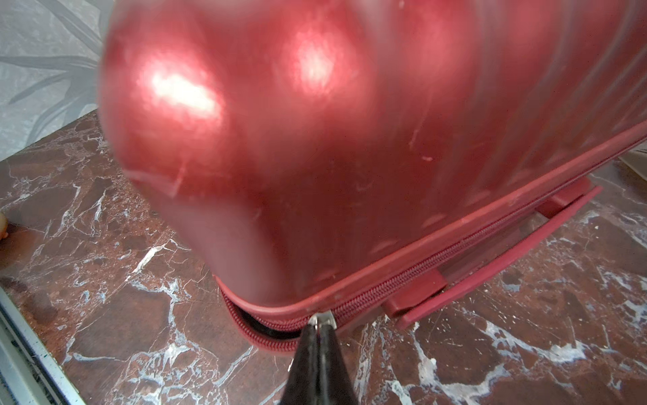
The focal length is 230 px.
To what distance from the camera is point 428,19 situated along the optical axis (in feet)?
0.18

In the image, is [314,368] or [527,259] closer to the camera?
[314,368]

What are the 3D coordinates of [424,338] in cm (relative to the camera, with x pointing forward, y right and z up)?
(22.3, 10.7, -12.3)

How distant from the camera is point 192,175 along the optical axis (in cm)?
5.3

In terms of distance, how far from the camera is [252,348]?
0.23 m

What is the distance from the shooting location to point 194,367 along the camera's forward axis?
218mm

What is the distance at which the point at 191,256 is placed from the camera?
0.28 m

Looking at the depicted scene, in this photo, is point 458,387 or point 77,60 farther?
point 77,60

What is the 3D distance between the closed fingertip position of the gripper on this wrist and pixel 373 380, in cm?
15.8

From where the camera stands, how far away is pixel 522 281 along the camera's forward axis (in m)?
0.25

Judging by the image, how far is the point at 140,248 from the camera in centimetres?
29.4

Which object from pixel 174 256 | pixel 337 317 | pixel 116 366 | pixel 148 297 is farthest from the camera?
pixel 174 256

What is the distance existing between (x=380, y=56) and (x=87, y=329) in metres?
0.36

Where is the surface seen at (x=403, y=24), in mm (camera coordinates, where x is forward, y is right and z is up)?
(55, 21, 41)

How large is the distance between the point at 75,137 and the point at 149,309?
405mm

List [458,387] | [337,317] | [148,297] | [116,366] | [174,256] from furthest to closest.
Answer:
[174,256]
[148,297]
[116,366]
[458,387]
[337,317]

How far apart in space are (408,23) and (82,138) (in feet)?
1.99

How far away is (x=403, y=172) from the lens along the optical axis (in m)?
0.07

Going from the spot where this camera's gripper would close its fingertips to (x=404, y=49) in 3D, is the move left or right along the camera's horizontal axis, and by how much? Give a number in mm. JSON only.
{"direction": "right", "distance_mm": 21}

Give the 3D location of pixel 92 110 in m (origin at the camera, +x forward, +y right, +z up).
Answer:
(0.537, -0.531, 0.207)

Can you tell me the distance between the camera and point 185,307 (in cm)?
25.0

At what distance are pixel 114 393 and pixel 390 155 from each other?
309 mm

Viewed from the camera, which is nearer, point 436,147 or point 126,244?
point 436,147

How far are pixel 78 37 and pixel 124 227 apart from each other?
462 mm

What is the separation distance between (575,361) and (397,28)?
319mm

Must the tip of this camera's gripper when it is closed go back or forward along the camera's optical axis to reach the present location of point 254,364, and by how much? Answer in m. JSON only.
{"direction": "forward", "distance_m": 0.123}

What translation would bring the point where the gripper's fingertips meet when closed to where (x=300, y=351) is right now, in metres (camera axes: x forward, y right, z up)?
(-0.020, -0.006, 0.005)
